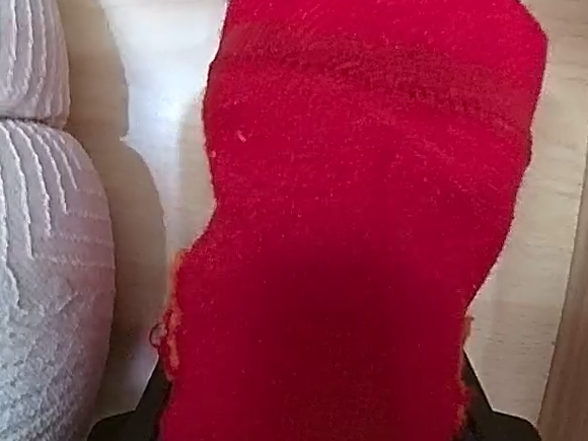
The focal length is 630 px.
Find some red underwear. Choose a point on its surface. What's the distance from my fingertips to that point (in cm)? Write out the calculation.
Where the fingertips would meet: pixel (318, 378), depth ≈ 12.9 cm
Red underwear: pixel (366, 247), depth ≈ 8.5 cm
Ahead = object depth - fingertip depth = 8.5 - 12.9 = -4.4 cm
Right of the fingertips ≈ 0.6 cm
Down from the fingertips ≈ -3.1 cm
Distance = sqrt(ahead^2 + right^2 + down^2) = sqrt((-4.4)^2 + 0.6^2 + (-3.1)^2) = 5.4 cm
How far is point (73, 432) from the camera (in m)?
0.107
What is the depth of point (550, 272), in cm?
14.7
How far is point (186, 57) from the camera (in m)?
0.136
